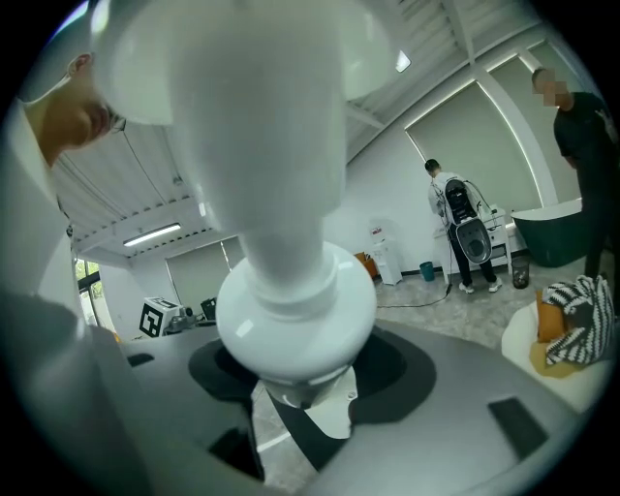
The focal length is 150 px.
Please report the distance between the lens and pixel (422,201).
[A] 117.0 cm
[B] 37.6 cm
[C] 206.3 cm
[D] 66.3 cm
[C] 206.3 cm
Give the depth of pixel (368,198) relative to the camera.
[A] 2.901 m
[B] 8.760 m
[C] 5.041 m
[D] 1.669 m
[A] 2.901 m
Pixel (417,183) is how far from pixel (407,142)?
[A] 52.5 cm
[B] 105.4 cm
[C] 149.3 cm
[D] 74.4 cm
[D] 74.4 cm
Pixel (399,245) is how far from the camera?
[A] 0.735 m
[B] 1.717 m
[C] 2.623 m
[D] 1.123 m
[C] 2.623 m
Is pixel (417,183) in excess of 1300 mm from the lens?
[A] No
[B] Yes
[B] Yes
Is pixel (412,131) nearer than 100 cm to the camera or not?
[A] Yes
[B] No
[B] No
